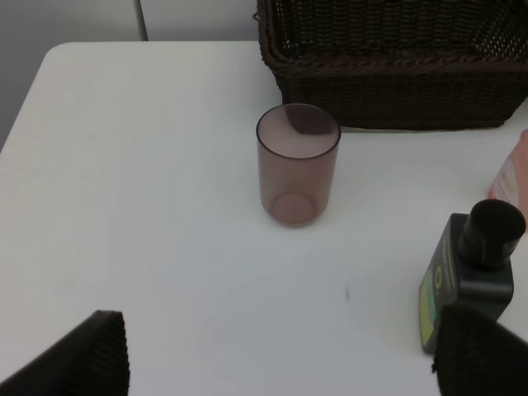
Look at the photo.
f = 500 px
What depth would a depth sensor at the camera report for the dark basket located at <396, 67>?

It's about 45.8 centimetres away.

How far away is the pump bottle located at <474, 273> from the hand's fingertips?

roughly 22.4 centimetres

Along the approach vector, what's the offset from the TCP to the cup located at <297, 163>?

Something like 27.1 centimetres.

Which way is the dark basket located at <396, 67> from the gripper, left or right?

Going by the photo, right.

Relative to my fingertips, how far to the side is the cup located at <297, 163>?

2.1 centimetres to the right, approximately.

